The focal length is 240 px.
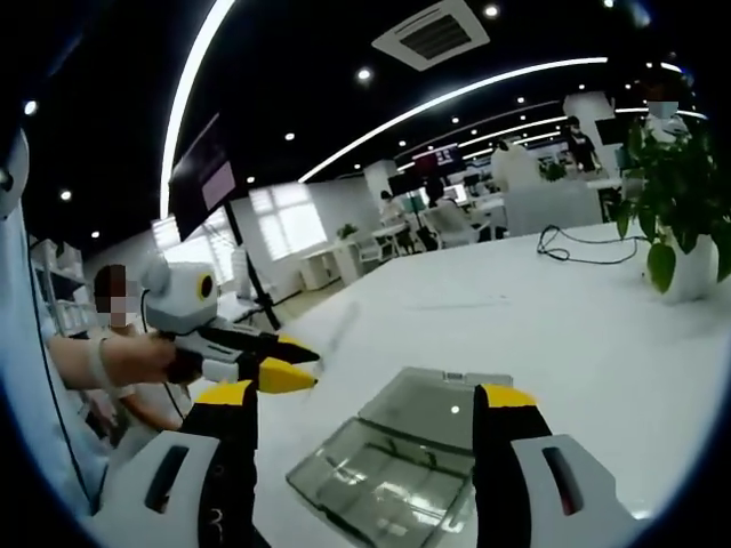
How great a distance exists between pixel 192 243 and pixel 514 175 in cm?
514.0

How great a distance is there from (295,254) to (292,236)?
387mm

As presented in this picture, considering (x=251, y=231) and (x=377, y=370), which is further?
(x=251, y=231)

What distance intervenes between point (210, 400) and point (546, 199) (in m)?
1.220

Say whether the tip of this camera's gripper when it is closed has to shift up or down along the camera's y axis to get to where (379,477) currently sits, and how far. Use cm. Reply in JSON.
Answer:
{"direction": "down", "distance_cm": 15.7}

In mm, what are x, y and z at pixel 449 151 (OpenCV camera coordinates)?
(953, -1469, 2371)

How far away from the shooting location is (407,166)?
5418mm

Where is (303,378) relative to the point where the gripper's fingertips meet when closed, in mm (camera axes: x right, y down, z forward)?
(-56, 20, 60)

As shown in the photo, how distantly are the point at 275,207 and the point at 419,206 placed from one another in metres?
3.130

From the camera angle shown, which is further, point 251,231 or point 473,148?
point 473,148

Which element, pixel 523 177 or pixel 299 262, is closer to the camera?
pixel 523 177

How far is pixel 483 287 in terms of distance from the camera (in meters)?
0.589

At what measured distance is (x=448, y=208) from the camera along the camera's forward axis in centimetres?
199.2

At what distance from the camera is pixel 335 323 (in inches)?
28.63

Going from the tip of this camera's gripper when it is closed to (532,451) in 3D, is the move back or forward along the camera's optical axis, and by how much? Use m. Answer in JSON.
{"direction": "back", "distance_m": 0.054}

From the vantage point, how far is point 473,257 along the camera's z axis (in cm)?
87.2

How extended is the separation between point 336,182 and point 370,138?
1.769 metres

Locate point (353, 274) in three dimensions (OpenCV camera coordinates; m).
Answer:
(-0.207, -0.088, 4.027)

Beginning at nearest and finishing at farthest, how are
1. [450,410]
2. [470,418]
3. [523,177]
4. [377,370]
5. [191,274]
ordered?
1. [191,274]
2. [470,418]
3. [450,410]
4. [377,370]
5. [523,177]

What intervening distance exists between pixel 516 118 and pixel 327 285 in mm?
5897

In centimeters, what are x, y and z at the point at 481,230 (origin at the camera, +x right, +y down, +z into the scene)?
(107.9, -46.6, 205.2)

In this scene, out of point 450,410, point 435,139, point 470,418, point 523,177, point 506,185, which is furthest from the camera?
point 435,139

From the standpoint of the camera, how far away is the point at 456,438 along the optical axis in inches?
7.72

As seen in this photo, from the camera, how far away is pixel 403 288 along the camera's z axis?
826 millimetres

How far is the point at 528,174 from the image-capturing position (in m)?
1.669

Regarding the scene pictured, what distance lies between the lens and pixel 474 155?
5.109m

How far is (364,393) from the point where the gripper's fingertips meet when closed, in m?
0.272
